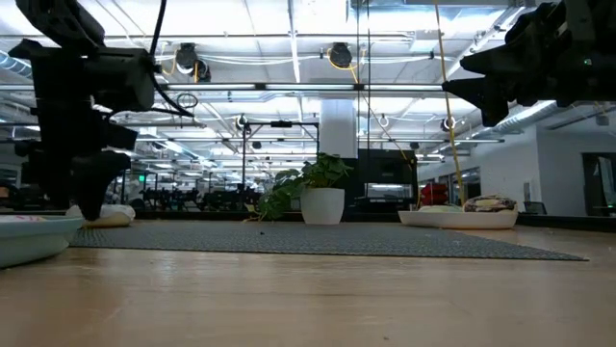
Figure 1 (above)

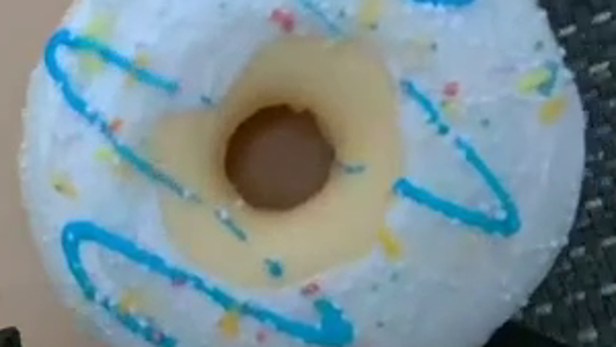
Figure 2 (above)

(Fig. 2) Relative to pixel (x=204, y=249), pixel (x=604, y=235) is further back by 2.7 centimeters.
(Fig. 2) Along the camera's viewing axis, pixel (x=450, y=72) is 9.9 centimeters out.
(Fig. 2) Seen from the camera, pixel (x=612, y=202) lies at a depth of 12.4 centimeters.
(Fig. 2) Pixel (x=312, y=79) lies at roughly 10.2 centimeters from the camera.
